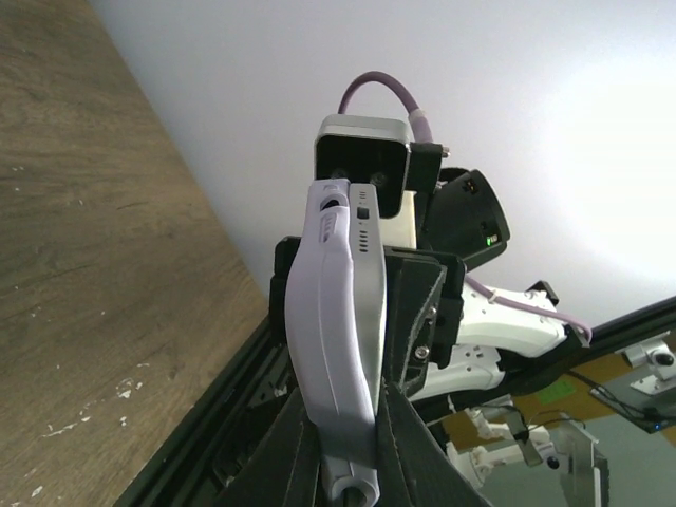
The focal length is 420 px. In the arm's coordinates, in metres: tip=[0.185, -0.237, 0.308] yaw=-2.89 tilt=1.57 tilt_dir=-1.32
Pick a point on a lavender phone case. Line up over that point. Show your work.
Lavender phone case: pixel (333, 350)
Spot straight below the gripper: left of the picture
Offset right in the picture: about -0.022 m, ignoring height (the point only appears right of the landing spot because of the viewpoint)
Offset up in the picture: about -0.010 m
Picture right, in the arm's axes = (cos(yaw), sin(yaw)) = (cos(-2.89), sin(-2.89)) = (-0.969, -0.249)
Picture up, in the arm's axes = (-sin(yaw), cos(yaw)) = (0.249, -0.969)
Move = offset right * picture right + offset up * picture up = -0.022 * (-0.969, -0.249) + (-0.010) * (0.249, -0.969) = (0.019, 0.015) m
New position = tip + move = (0.185, -0.237) + (0.019, 0.015) = (0.204, -0.222) m
Length of the move = sqrt(0.019^2 + 0.015^2) = 0.024 m
Lined up before moving (within 0.02 m)? 0.024 >= 0.02, so no
